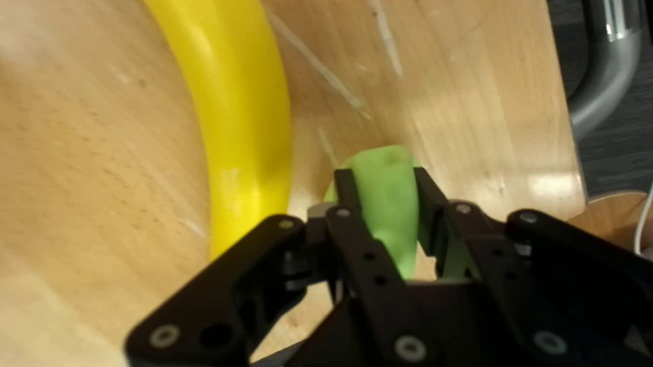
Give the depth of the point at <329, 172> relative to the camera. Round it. 19 centimeters
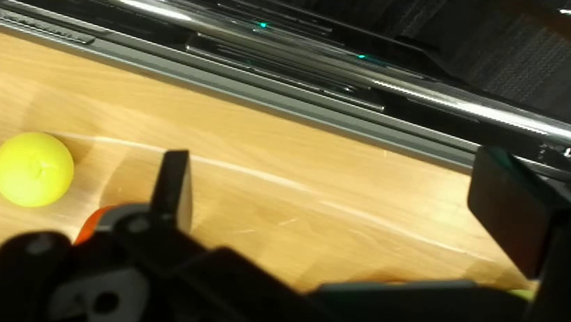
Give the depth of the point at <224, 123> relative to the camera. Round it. 42 centimeters
